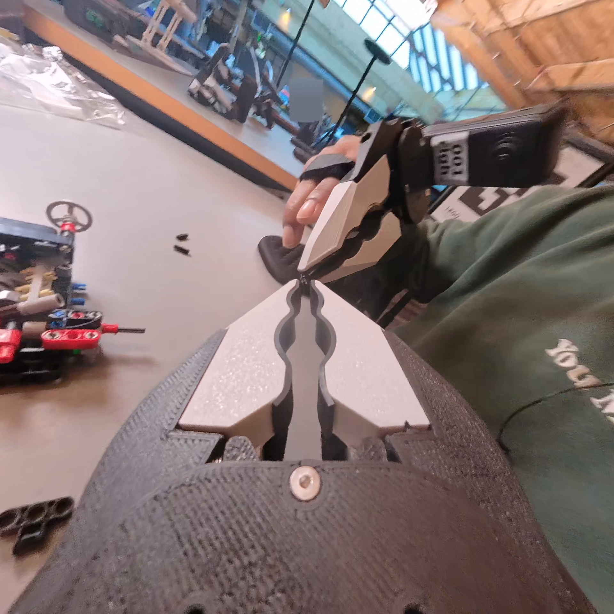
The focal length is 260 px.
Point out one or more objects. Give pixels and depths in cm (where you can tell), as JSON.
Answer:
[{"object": "part-built Lego car chassis", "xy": [37, 308], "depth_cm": 13.5}, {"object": "small black pin", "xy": [302, 281]}]

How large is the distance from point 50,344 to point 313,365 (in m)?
0.199

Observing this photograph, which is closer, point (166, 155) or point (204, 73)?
point (166, 155)

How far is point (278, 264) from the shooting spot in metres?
0.352

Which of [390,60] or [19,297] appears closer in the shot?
[19,297]

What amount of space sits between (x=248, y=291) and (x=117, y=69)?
545 mm

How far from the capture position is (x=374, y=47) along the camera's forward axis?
3.202 meters

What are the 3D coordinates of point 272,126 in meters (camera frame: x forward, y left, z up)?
(1.123, 0.151, 0.787)

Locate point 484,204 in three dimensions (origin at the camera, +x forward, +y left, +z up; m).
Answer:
(0.655, -0.452, 0.260)

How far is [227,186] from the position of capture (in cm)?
51.1

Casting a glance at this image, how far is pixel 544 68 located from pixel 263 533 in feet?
20.253

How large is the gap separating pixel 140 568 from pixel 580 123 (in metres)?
6.585

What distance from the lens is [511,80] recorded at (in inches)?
157.97

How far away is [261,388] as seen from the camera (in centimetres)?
7.4

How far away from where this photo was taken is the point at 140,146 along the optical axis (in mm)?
429

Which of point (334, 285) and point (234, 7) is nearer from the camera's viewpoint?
point (334, 285)

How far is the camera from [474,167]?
0.623ft

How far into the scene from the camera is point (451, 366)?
261mm
